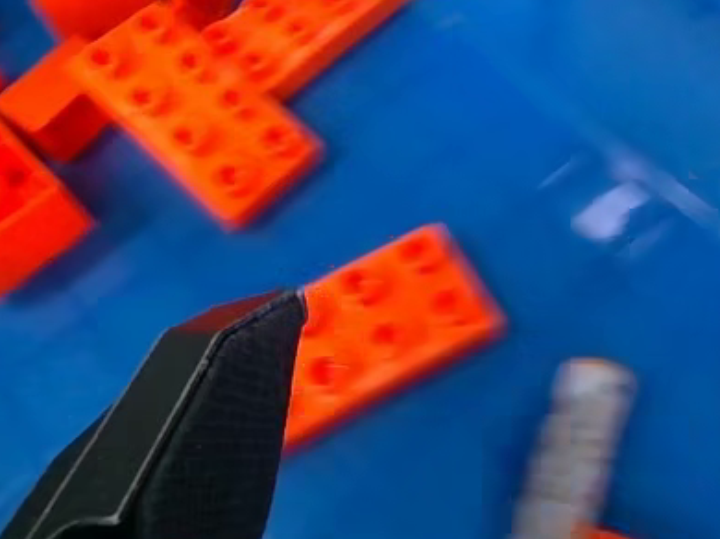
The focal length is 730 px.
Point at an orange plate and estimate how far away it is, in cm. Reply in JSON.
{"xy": [224, 139], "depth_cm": 18.6}
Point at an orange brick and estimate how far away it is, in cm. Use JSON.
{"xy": [294, 26], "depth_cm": 20.9}
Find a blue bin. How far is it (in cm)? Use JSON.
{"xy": [528, 115], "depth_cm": 19.4}
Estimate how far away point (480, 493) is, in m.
0.145
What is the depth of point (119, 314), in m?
0.169
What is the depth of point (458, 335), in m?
0.158
